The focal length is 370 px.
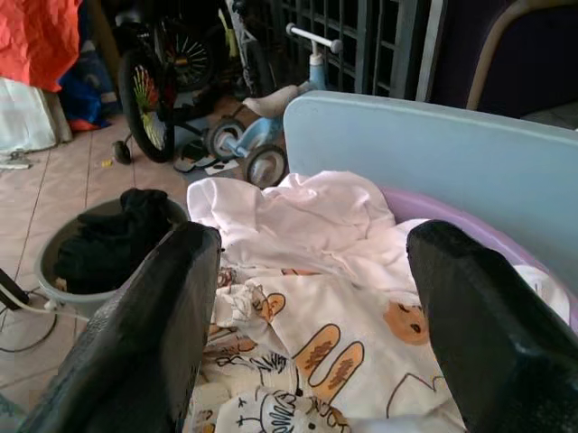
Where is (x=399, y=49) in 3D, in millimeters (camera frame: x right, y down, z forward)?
(339, -501, 1132)

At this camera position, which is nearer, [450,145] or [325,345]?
[325,345]

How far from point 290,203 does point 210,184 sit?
2.96 inches

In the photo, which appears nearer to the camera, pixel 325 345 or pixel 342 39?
pixel 325 345

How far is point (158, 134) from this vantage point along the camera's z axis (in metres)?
1.420

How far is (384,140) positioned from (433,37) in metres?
0.910

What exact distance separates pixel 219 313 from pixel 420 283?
183 mm

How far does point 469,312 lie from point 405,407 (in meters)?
0.165

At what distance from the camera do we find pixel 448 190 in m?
0.379

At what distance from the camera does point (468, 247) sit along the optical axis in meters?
0.079

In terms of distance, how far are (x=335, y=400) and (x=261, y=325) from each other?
67 millimetres

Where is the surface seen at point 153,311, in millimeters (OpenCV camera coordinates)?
(-23, 17, 61)

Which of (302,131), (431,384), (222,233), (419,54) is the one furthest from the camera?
(419,54)

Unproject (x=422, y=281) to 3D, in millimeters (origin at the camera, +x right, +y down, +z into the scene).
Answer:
(35, 19, 97)

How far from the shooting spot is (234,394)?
9.28 inches

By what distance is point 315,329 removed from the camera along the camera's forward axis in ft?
0.773

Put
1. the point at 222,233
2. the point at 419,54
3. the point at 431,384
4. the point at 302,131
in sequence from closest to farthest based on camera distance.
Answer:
1. the point at 431,384
2. the point at 222,233
3. the point at 302,131
4. the point at 419,54

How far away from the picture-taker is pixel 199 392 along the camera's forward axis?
9.39 inches

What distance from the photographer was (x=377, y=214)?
355mm

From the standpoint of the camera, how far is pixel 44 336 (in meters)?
0.949

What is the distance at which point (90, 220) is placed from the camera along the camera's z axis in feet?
2.457

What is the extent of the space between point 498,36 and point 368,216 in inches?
44.99

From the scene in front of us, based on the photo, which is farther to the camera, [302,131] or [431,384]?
[302,131]
